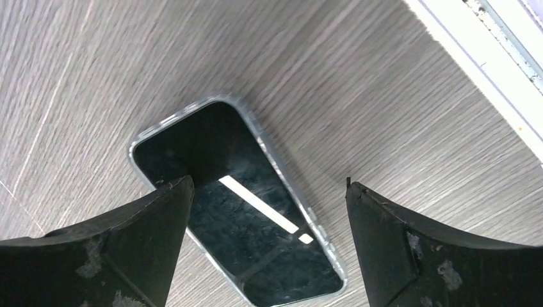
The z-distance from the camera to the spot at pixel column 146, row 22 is 13.1 cm.
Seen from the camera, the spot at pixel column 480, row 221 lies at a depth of 16.2 cm.
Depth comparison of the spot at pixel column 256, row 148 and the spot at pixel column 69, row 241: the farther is the spot at pixel column 256, row 148.
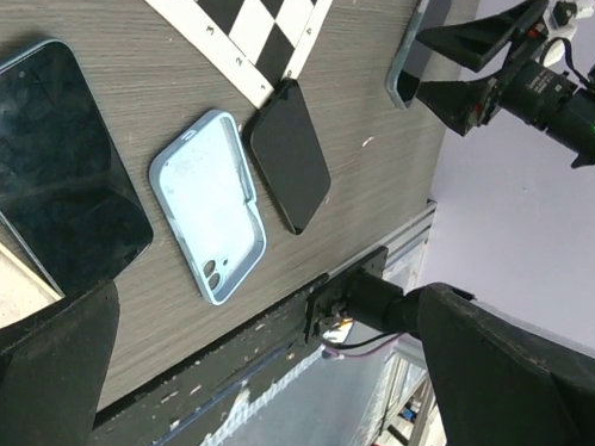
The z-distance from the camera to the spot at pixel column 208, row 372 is 46.1 cm.
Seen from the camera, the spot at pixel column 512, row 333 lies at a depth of 10.2 cm.
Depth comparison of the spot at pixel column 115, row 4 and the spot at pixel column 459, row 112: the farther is the spot at pixel column 459, row 112.
